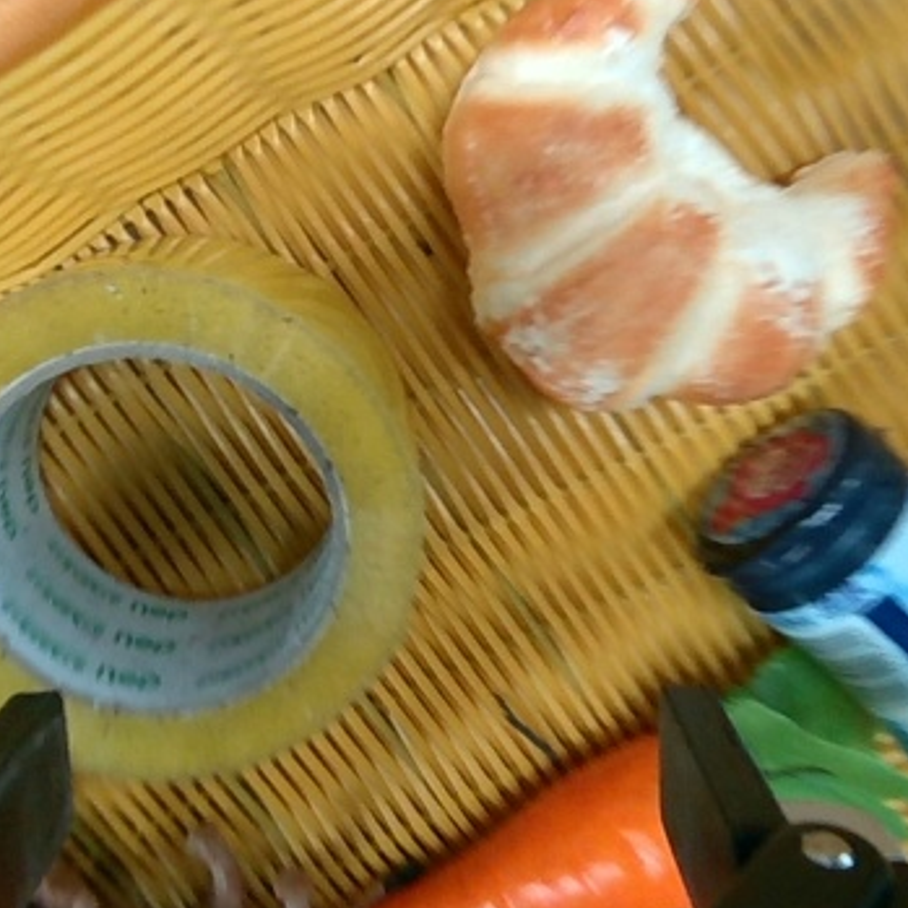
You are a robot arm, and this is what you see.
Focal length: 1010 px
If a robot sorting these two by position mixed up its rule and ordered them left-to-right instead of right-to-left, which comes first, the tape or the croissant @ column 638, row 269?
the tape
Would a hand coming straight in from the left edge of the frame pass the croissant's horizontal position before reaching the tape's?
no
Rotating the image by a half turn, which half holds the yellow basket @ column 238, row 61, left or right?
right
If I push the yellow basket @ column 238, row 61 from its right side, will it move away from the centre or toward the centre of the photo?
away from the centre
